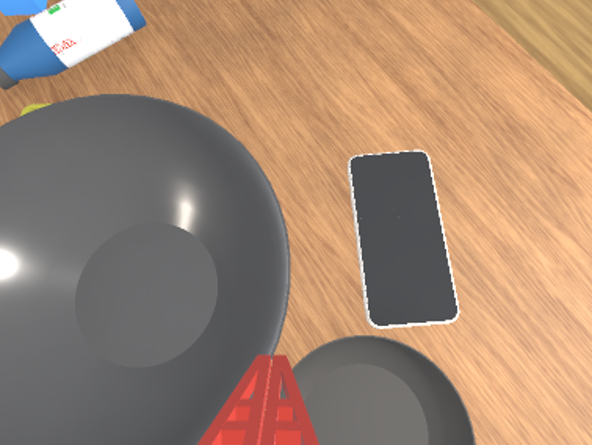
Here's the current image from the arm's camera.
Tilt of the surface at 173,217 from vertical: 55°
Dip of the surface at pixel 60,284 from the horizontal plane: 36°
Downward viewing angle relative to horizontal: 72°
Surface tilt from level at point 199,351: 36°
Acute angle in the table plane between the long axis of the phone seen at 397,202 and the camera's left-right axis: 86°
